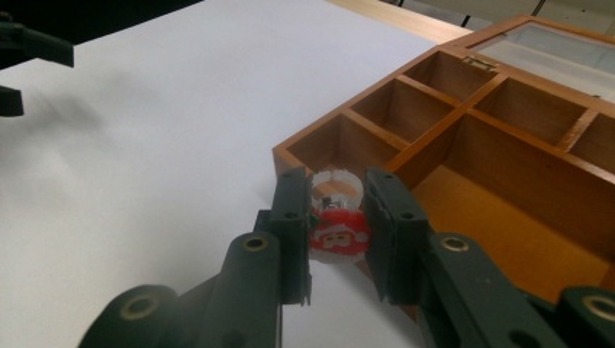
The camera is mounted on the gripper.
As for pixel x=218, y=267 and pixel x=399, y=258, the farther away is pixel x=218, y=267.
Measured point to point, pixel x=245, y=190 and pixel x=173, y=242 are 7 centimeters apart.
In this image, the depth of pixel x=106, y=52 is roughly 43 centimeters.
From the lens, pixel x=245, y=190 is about 25 centimeters away.
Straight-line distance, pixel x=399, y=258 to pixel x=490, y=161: 20 centimeters.
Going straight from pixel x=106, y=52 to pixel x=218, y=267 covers 38 centimeters.
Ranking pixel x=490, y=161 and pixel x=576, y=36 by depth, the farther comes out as pixel x=576, y=36.
